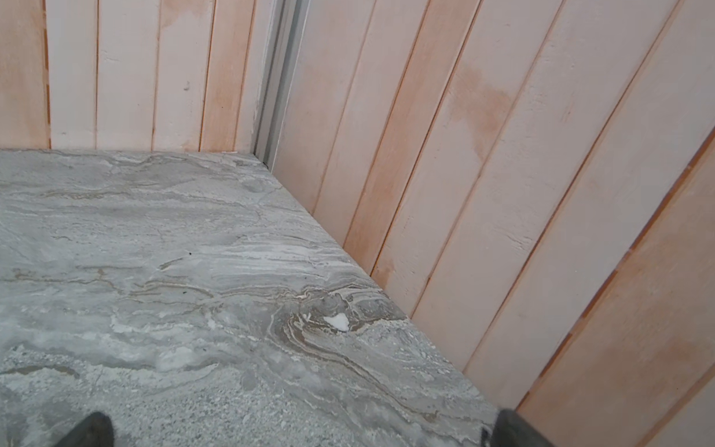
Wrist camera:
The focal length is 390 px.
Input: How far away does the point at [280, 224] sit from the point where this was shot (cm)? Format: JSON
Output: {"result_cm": 41.3}
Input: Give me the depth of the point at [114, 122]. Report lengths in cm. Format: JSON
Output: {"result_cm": 44.8}
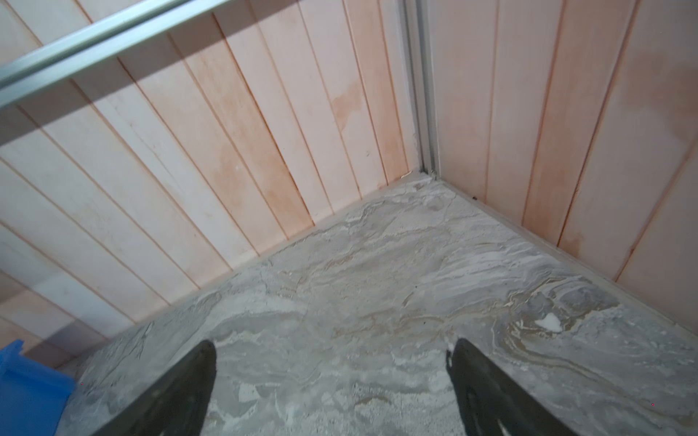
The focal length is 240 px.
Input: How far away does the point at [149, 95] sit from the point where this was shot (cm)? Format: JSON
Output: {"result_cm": 35.6}
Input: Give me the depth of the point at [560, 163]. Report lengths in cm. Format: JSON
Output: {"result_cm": 30.4}
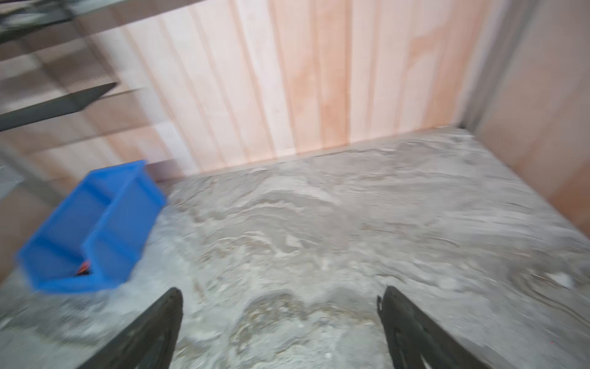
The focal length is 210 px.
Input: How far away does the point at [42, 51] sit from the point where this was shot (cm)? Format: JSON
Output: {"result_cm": 41.1}
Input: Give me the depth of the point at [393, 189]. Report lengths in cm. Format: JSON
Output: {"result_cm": 40.8}
